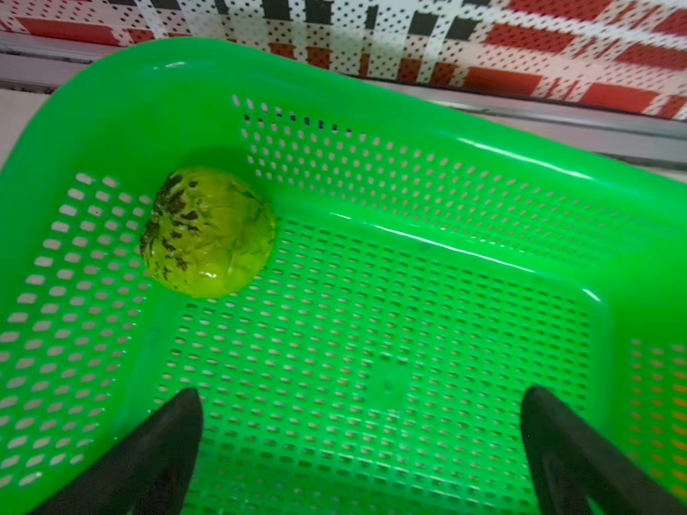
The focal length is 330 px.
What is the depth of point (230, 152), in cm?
19.3
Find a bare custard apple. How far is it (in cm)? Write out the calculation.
Location: (206, 232)
Endpoints: (187, 294), (232, 175)
Apparent size = √((232 − 187)² + (294 − 175)²) = 127 px
Physical size ≈ 6.3 cm
Depth = focal length × physical size ÷ apparent size = 330 × 6.3 ÷ 127 = 16.4 cm
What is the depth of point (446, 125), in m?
0.15
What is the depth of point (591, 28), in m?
0.24
